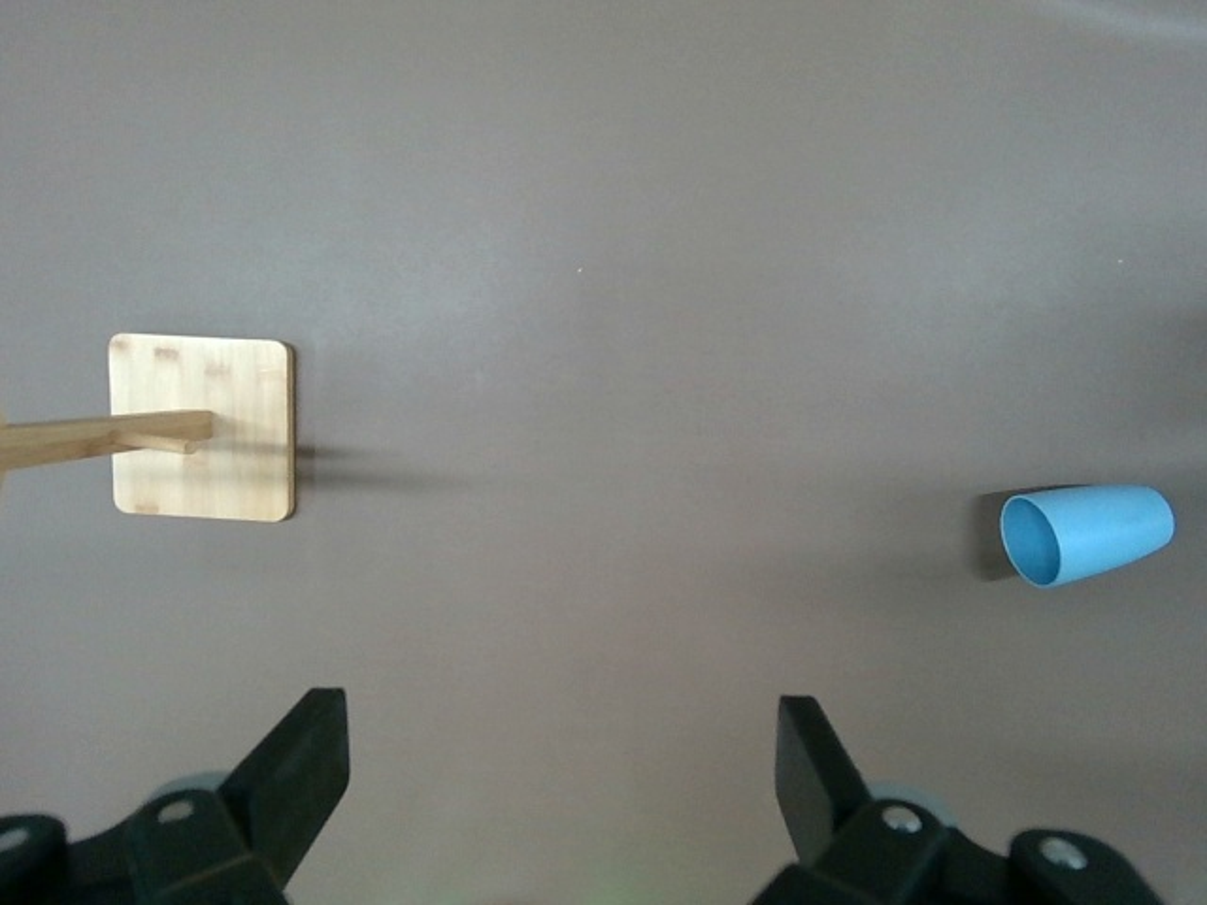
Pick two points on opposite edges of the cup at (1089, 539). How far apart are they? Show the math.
True span ≈ 7.2 cm
Endpoints: (1082, 487), (1094, 575)
Apparent span = √((1094 - 1082)² + (575 - 487)²) = 89 px
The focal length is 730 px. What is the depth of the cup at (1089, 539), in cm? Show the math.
Distance from the camera = focal length · true span / apparent span = 730 · 7.2 / 89 = 59.1 cm
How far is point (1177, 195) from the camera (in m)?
0.599
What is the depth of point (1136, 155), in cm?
59.7
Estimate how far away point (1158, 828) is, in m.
0.666
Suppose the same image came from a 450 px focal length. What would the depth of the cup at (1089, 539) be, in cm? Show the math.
Distance from the camera = focal length · true span / apparent span = 450 · 7.2 / 89 = 36.4 cm
